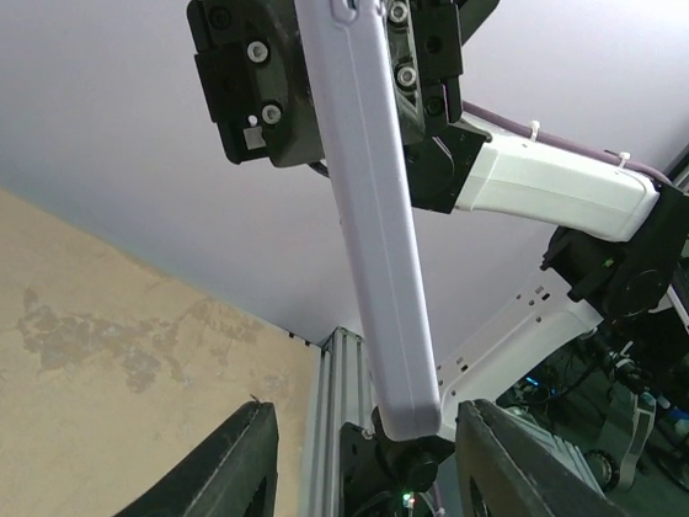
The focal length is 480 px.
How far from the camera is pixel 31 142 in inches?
27.19

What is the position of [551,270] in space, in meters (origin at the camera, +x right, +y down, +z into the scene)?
(0.196, 0.011, 0.448)

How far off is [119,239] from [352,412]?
0.441 m

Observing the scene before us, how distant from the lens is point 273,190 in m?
0.725

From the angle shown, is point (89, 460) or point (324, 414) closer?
point (89, 460)

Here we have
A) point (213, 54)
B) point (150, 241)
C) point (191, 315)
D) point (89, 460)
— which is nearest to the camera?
point (213, 54)

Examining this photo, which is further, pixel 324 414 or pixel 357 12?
pixel 324 414

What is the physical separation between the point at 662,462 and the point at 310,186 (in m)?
3.816

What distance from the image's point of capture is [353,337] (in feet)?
2.761

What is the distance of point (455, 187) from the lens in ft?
0.999

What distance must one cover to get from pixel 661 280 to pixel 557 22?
0.404m

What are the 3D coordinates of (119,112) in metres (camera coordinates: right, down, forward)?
(-0.313, -0.204, 0.676)

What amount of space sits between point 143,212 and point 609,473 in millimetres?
1775

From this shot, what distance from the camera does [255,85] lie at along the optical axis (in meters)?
0.178

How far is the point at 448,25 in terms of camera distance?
189 millimetres

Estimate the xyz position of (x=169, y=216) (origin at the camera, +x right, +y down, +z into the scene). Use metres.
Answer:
(-0.266, -0.065, 0.737)

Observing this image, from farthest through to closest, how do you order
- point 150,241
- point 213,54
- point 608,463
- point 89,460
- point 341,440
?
point 608,463, point 150,241, point 341,440, point 89,460, point 213,54

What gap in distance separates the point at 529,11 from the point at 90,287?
66.1cm

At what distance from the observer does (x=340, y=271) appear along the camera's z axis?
786mm

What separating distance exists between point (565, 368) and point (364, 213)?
311.4cm

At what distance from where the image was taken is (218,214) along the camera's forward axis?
73.9 cm

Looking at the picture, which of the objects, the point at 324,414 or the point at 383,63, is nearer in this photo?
the point at 383,63

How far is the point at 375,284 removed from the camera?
83mm
